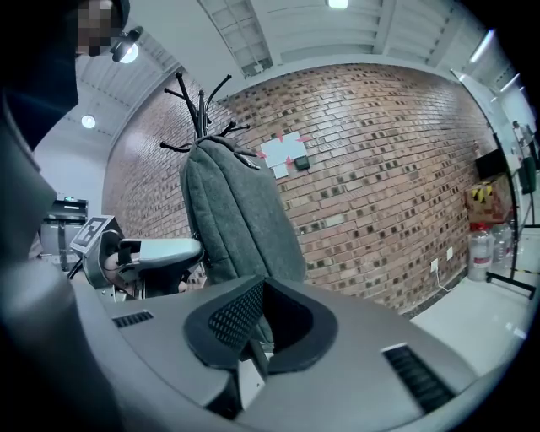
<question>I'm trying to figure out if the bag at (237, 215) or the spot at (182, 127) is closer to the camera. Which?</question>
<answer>bag at (237, 215)</answer>
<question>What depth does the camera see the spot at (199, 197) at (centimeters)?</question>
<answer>17.8</answer>
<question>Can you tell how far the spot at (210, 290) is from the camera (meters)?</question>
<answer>0.075</answer>
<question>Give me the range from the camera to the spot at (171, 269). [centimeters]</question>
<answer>12.8</answer>
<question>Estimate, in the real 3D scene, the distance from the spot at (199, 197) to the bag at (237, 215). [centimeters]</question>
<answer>6.4</answer>
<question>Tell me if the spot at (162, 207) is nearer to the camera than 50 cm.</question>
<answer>No.</answer>
